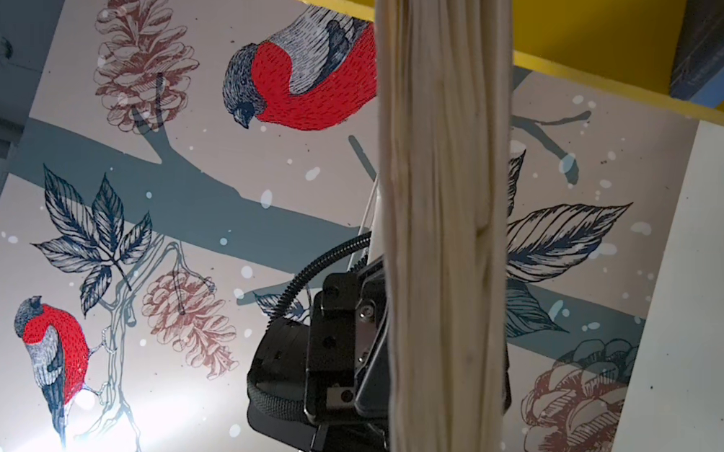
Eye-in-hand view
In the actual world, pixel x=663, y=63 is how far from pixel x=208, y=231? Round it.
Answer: 0.67 m
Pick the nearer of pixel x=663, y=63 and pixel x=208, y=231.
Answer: Pixel x=663, y=63
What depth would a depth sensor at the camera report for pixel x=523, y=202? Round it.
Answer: 0.66 m
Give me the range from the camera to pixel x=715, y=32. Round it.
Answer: 0.17 m
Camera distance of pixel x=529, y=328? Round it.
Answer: 0.64 m
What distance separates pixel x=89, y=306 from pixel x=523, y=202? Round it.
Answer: 0.65 m
